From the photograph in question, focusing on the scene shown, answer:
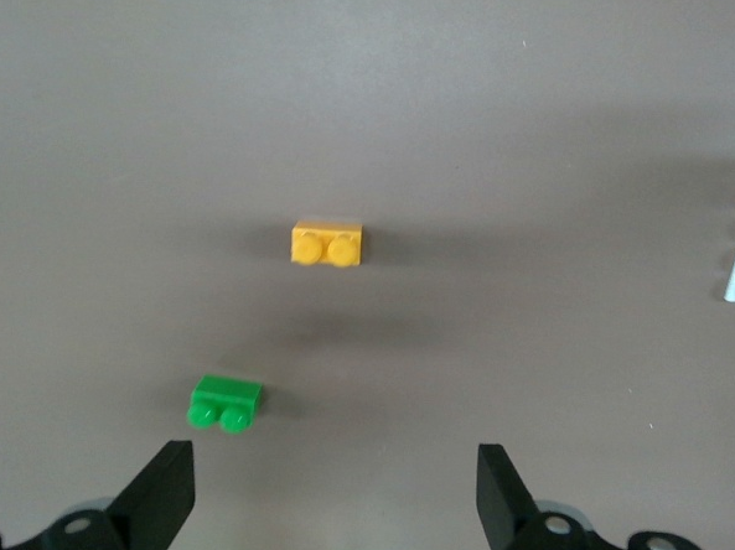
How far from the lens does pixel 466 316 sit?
495 mm

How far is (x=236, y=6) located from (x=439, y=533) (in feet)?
1.986

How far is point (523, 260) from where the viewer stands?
477mm

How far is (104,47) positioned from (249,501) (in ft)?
1.629

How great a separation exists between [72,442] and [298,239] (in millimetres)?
363

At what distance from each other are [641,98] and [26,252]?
601 mm

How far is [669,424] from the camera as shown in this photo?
53.8 cm

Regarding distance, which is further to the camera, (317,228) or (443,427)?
(443,427)

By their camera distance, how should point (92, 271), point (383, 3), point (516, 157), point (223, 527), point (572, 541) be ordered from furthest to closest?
1. point (223, 527)
2. point (92, 271)
3. point (516, 157)
4. point (383, 3)
5. point (572, 541)

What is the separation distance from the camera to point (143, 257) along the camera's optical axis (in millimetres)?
471

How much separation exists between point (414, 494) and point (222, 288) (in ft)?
1.076

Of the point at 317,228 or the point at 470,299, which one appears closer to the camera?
the point at 317,228

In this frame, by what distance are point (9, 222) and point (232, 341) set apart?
0.241m

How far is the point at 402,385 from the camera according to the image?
51.9 cm

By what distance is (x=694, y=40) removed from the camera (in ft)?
1.364

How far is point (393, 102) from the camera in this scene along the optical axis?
0.430 metres

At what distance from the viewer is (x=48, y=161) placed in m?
0.441

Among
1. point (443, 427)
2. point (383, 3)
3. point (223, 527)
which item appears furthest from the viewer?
point (223, 527)

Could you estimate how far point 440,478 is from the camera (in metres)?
0.558

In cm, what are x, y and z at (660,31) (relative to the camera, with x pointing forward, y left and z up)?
(41.3, -25.5, 21.3)

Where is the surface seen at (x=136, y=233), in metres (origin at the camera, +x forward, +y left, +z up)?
(0.464, 0.224, 0.040)

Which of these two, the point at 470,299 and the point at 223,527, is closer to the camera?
the point at 470,299

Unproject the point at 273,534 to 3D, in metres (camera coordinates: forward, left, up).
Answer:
(0.581, 0.114, -0.315)
